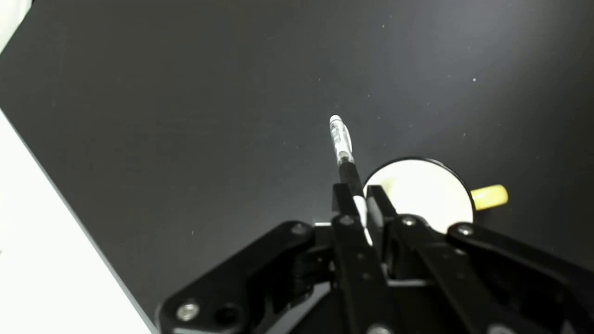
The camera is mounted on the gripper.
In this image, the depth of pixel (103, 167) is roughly 0.524 m.
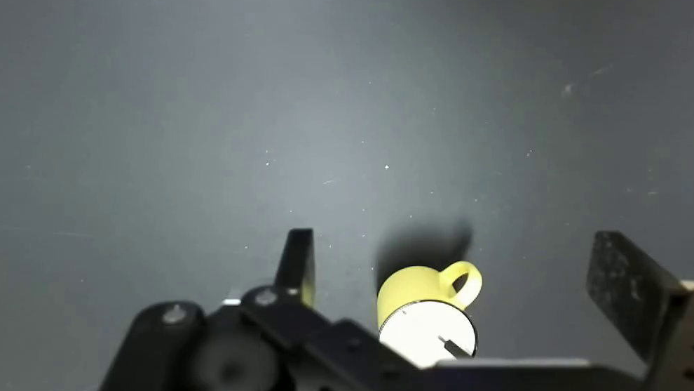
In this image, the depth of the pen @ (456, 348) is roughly 0.497 m.
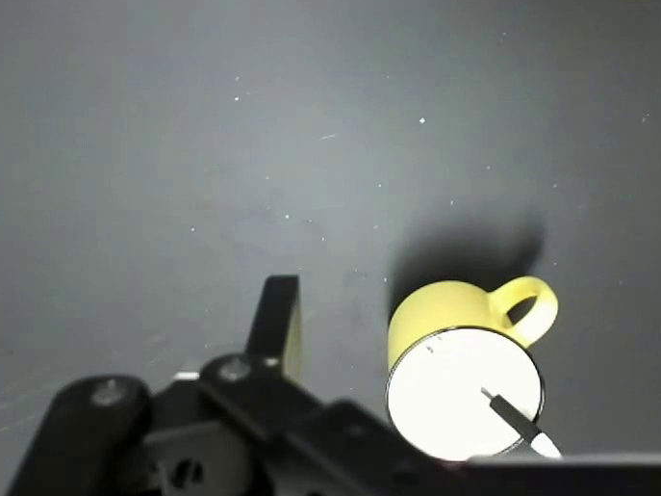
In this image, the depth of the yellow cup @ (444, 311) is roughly 0.438 m.
